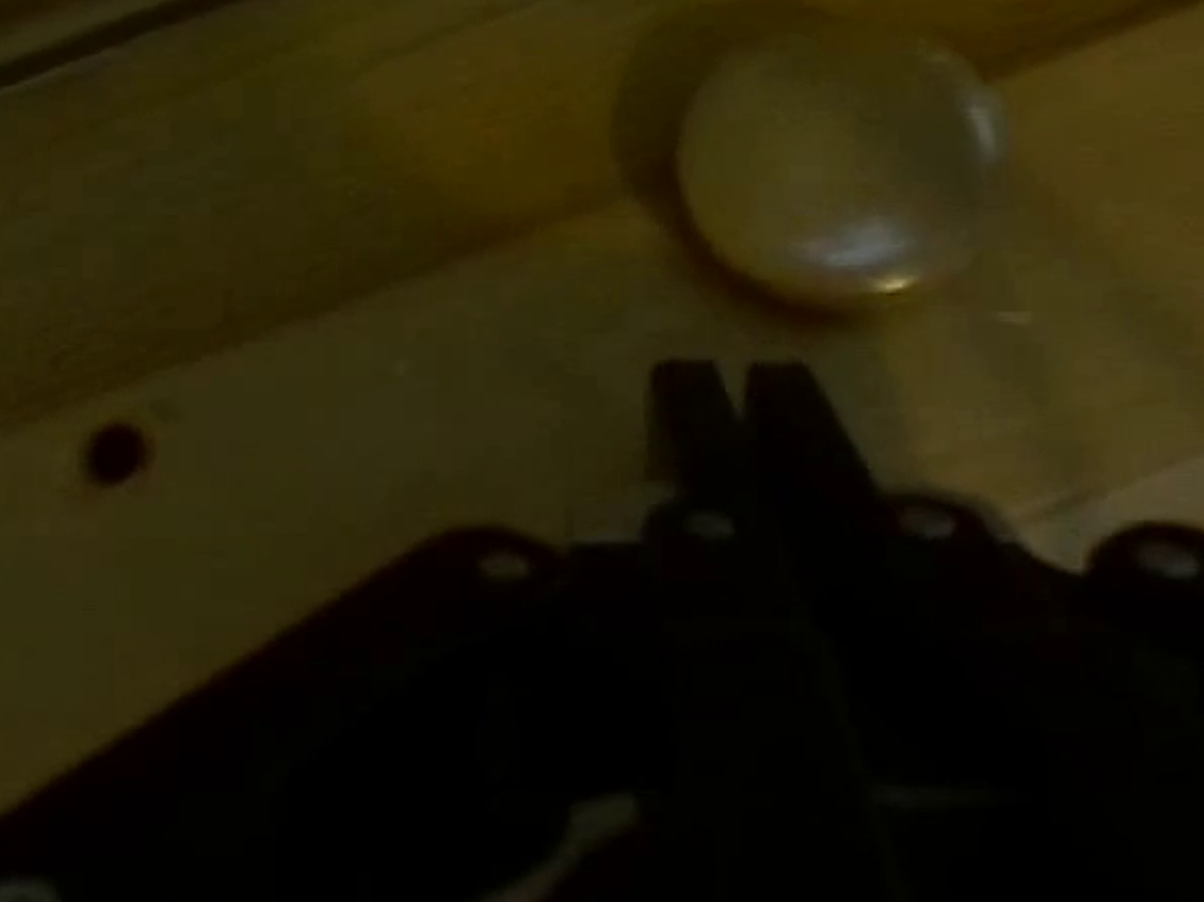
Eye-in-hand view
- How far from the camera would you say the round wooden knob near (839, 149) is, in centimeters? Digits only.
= 21.9
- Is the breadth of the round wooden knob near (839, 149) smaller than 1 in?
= nope
